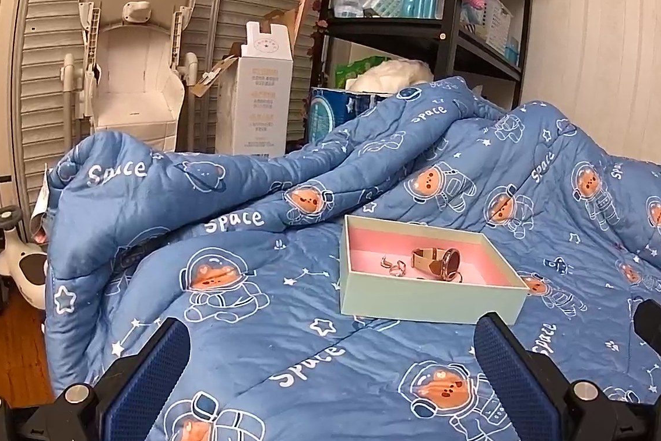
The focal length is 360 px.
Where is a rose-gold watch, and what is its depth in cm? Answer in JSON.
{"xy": [436, 262], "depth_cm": 42.2}
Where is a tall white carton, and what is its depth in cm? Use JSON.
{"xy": [264, 91], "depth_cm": 68.9}
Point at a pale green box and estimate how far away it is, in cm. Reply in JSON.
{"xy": [427, 304], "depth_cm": 33.7}
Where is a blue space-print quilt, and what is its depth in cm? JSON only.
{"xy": [334, 383], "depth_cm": 24.6}
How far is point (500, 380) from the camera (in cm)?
8.8
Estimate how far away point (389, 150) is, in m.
0.558
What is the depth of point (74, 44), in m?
0.968
